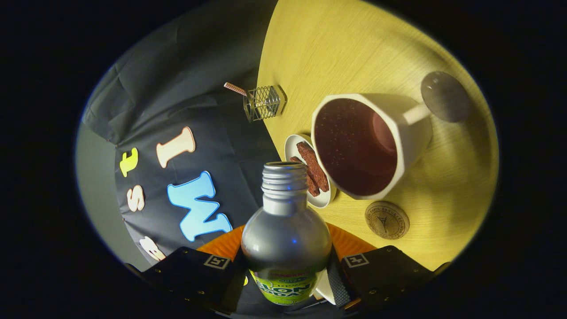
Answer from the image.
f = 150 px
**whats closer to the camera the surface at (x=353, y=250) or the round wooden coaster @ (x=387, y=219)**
surface at (x=353, y=250)

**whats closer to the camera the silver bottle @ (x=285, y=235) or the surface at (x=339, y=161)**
silver bottle @ (x=285, y=235)

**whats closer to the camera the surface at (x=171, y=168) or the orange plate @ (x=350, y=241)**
orange plate @ (x=350, y=241)

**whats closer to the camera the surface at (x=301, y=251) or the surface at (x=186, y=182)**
surface at (x=301, y=251)

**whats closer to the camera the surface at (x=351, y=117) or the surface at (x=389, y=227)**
surface at (x=351, y=117)

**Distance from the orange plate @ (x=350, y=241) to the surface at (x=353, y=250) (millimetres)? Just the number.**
14

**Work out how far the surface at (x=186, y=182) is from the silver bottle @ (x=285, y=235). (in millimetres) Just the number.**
682

